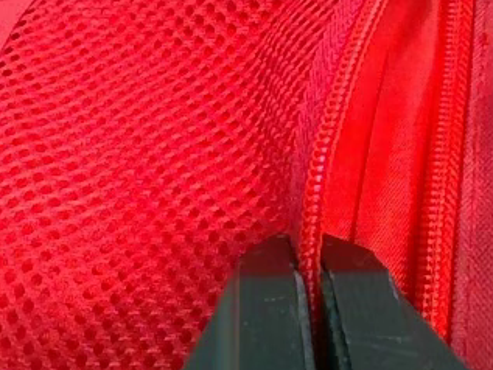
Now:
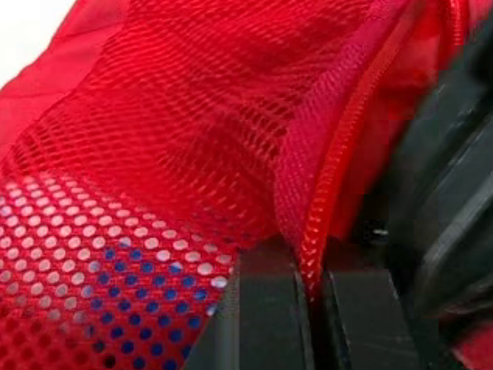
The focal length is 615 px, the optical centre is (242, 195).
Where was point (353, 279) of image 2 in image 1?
on the gripper
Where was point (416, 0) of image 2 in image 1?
moved
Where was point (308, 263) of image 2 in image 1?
on the gripper
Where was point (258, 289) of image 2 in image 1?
on the gripper
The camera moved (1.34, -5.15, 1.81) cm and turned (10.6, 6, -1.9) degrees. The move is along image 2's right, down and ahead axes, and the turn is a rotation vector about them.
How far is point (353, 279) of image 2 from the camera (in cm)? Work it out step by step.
Match in image 1: it moves with the camera, so can't triangulate
Estimated depth ~ 7.7 cm
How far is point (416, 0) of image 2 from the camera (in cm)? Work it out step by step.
Match in image 1: it moved, so can't triangulate
Estimated depth ~ 13.3 cm
